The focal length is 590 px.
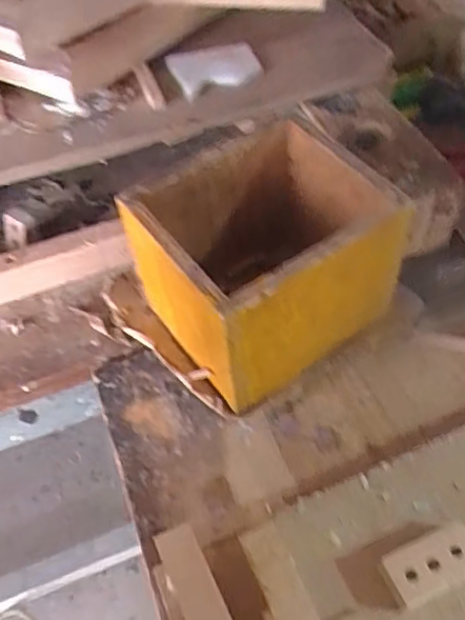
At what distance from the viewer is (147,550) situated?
20.67 inches

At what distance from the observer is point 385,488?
1.694 feet

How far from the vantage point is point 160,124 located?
730mm

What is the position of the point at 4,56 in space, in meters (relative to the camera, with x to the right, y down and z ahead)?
(-0.276, -0.307, 0.732)

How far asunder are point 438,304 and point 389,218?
0.211 meters

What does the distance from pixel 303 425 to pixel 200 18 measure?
584 millimetres

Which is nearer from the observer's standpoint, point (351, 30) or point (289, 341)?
point (289, 341)

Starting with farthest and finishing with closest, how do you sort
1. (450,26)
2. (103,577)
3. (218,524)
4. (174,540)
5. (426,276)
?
(103,577)
(450,26)
(426,276)
(218,524)
(174,540)

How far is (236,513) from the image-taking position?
0.546 meters

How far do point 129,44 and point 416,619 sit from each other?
2.392 feet

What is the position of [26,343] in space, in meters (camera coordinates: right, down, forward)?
(-0.241, 0.040, 0.694)

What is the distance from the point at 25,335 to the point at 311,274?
37.5cm

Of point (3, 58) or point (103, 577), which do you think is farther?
point (103, 577)

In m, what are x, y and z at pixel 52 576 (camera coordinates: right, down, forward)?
(-0.353, 0.521, 1.139)

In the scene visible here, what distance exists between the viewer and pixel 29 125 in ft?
2.367

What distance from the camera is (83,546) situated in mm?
1168

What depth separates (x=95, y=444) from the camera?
146.3 centimetres

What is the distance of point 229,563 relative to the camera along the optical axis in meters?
0.482

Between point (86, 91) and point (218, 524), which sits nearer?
point (218, 524)

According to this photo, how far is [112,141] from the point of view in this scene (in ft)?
2.374

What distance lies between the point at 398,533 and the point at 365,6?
0.952 m

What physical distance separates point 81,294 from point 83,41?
0.311 m

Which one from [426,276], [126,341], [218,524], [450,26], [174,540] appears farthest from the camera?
[450,26]
